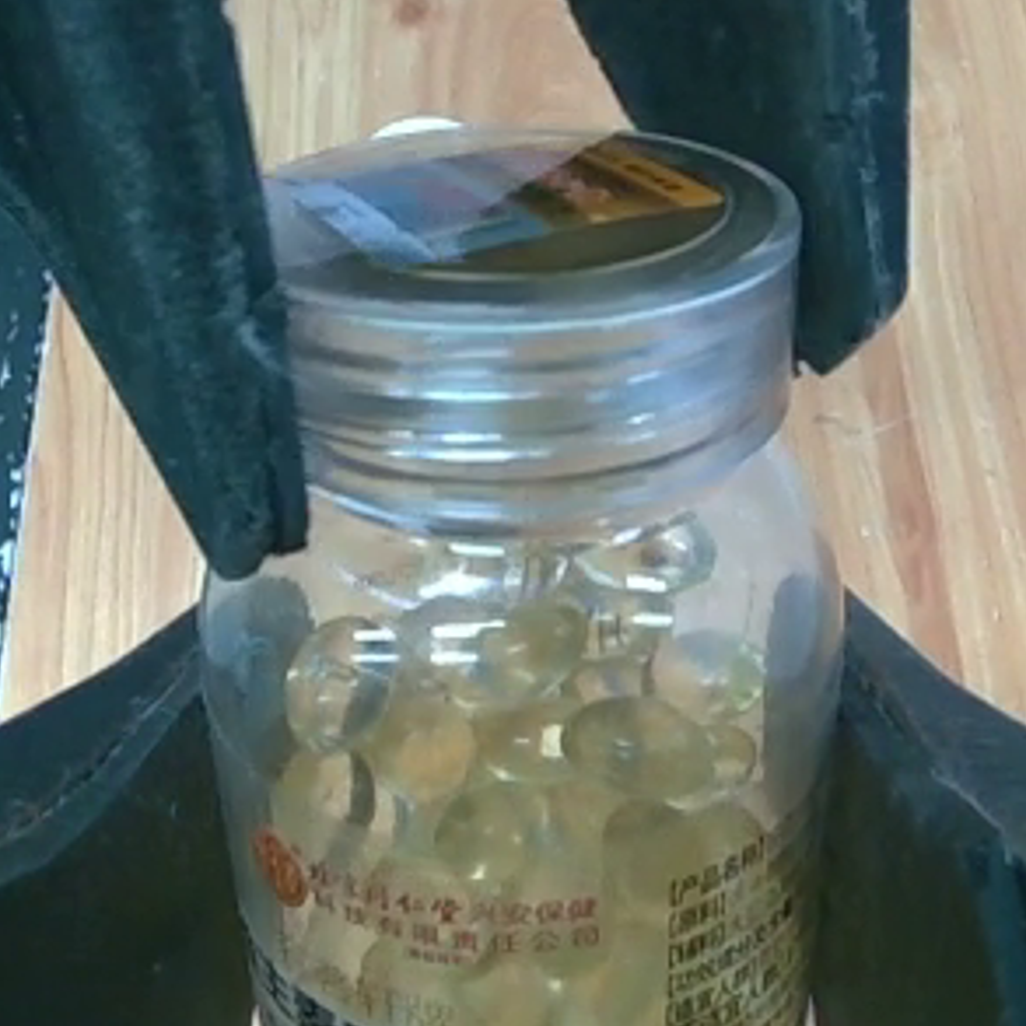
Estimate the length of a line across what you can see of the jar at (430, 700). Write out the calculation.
True size ≈ 4.5 cm
Edges: (208, 700), (831, 700)
Size in the image = 831 - 208 = 623 px
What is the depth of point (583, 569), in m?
0.088
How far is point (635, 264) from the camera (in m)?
0.085
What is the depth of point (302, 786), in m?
0.092
